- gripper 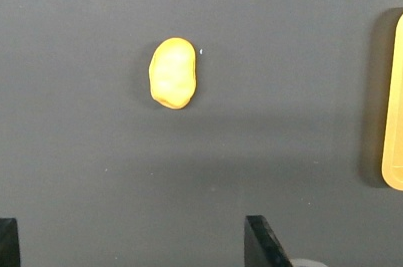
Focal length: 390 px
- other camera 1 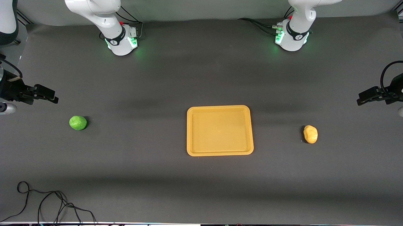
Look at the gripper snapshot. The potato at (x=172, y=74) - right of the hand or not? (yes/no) yes
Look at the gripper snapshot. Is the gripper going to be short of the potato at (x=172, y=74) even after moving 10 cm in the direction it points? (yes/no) yes
